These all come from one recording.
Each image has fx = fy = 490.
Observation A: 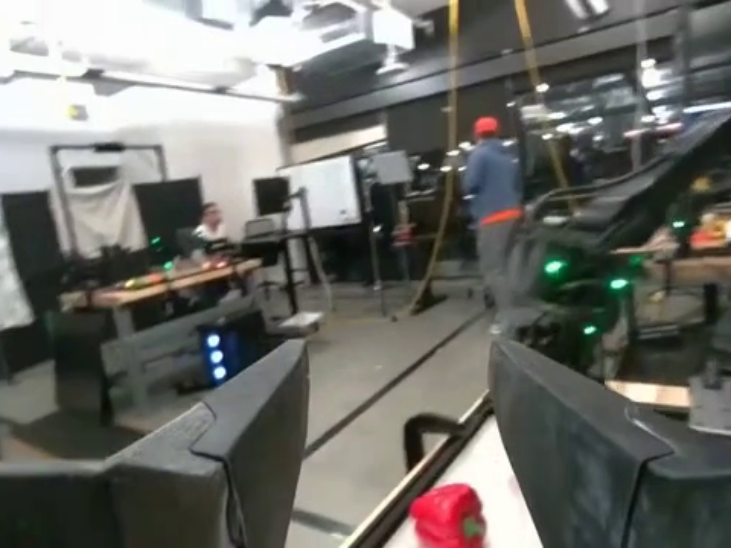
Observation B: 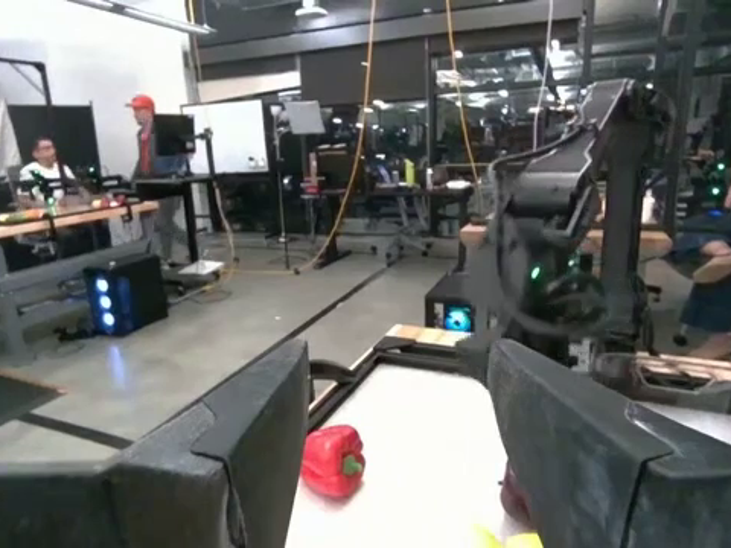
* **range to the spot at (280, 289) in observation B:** 4.03 m
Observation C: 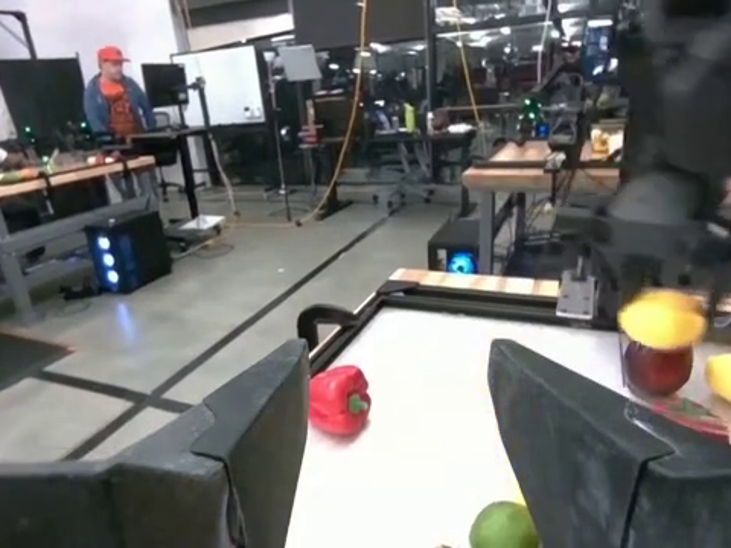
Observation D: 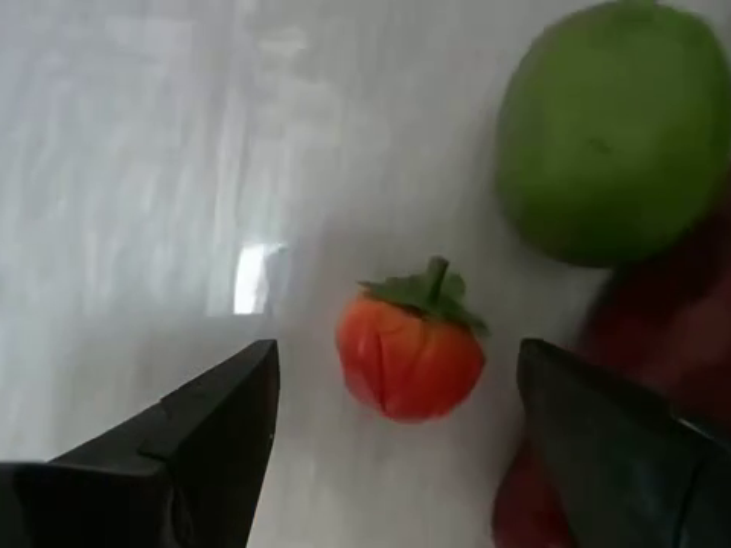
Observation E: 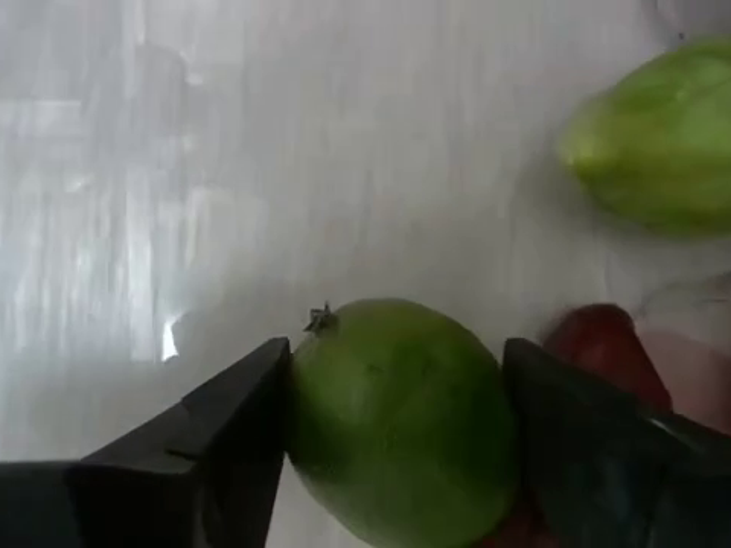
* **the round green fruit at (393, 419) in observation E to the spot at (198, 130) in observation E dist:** 0.09 m
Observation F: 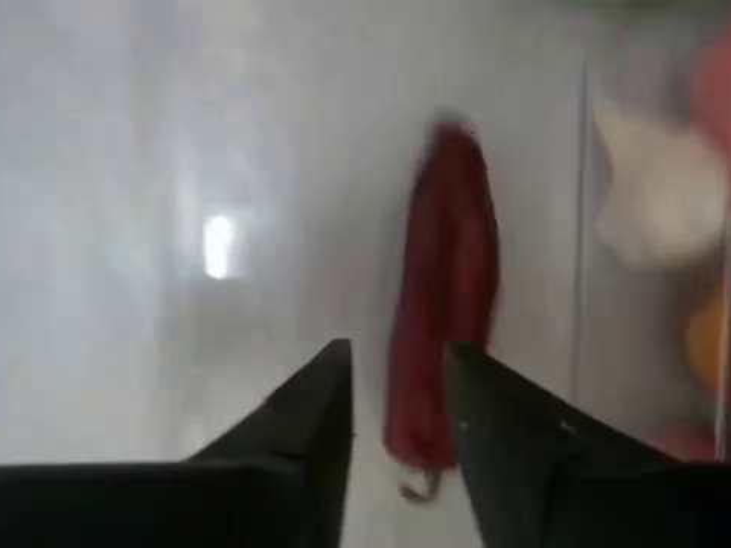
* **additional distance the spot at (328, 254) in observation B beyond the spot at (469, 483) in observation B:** 4.40 m
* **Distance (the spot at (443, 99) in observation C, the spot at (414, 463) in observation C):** 4.24 m
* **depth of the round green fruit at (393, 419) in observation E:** 0.08 m
